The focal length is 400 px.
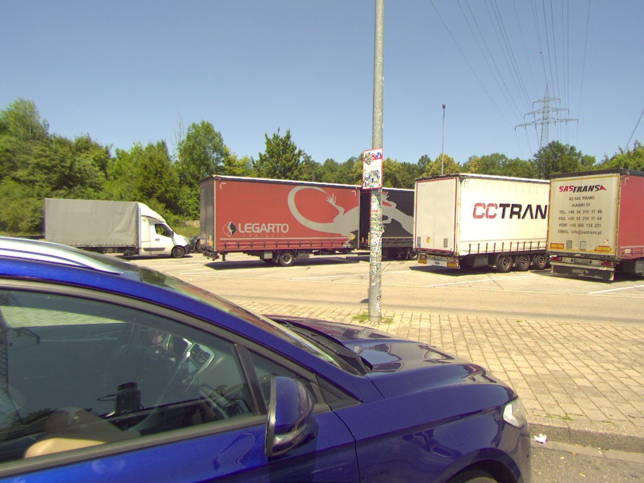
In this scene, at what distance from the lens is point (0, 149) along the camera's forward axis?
139ft

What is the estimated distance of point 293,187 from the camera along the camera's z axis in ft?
63.0

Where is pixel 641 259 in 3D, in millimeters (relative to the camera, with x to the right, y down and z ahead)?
(12614, 673, 15588)

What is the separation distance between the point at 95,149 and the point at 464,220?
42.8 meters

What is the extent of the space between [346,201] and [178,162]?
30508 mm

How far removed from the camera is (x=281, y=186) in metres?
18.9

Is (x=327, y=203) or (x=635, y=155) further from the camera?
(x=635, y=155)

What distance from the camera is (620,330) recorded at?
236 inches

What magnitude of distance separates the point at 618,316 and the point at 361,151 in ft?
19.7

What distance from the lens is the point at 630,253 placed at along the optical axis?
49.1ft

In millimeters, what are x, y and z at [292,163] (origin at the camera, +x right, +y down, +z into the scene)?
(-3326, -8517, 44943)

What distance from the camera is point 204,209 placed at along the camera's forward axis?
1801cm

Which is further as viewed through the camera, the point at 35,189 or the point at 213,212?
the point at 35,189

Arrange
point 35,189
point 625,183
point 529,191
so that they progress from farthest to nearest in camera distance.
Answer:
point 35,189
point 529,191
point 625,183

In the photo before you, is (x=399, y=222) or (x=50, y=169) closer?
(x=399, y=222)

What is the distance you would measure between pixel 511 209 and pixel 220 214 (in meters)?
12.9

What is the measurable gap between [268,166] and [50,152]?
66.0ft

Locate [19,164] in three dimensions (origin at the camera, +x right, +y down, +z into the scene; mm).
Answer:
(-30904, -7548, 40745)

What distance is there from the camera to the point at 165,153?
45.3m

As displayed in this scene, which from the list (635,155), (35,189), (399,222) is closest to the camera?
(399,222)

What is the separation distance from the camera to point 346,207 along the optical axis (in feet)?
68.0

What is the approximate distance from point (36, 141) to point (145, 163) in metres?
15.4

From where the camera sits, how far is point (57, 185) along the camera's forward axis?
36.2 meters
